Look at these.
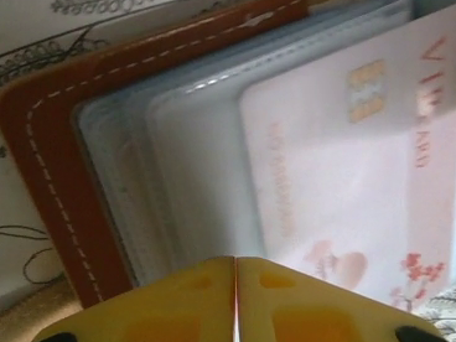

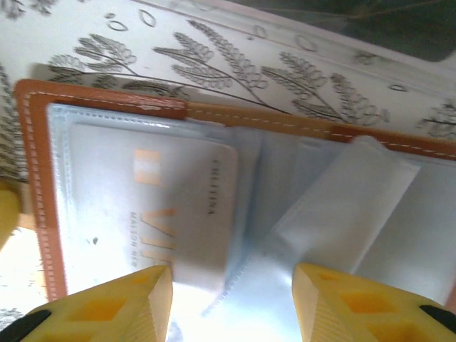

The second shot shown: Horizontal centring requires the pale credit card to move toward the right.
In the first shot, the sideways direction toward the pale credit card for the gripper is right.
